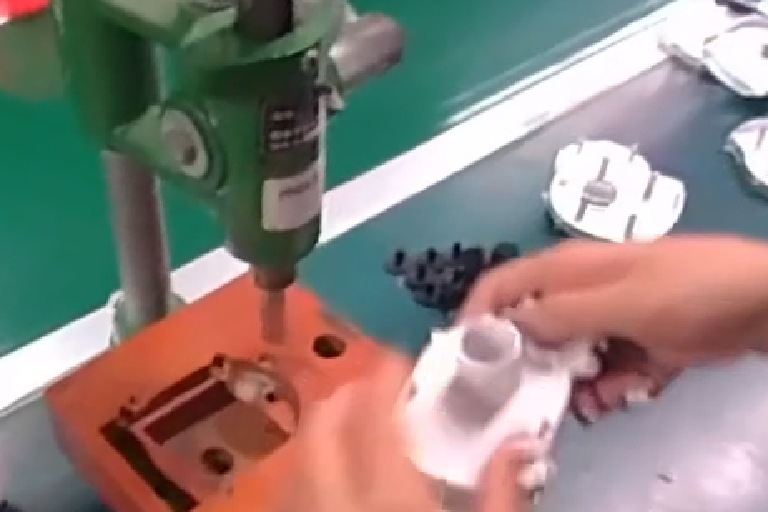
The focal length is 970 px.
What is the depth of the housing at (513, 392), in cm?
40.8
